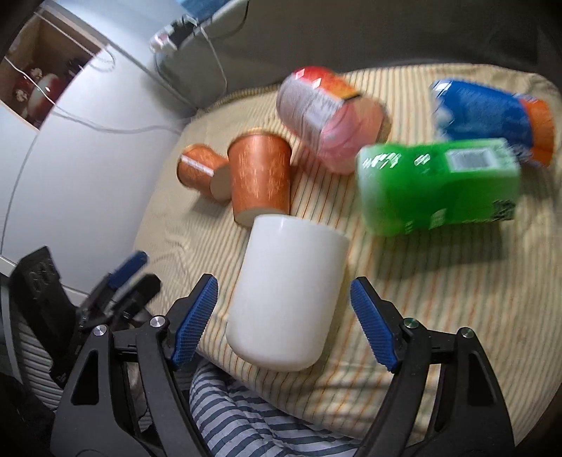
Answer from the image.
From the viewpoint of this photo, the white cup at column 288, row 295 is 12 cm away.
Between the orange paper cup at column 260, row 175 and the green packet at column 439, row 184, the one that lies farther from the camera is the orange paper cup.
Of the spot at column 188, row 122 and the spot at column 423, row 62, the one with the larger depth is the spot at column 188, row 122.
